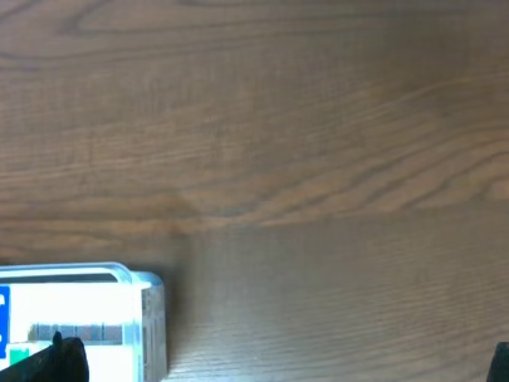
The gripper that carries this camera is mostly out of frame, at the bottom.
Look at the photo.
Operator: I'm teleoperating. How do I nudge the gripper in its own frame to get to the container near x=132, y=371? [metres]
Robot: left by 0.128 metres / down by 0.177 metres / forward by 0.180 metres
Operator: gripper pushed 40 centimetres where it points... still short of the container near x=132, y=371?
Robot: nope
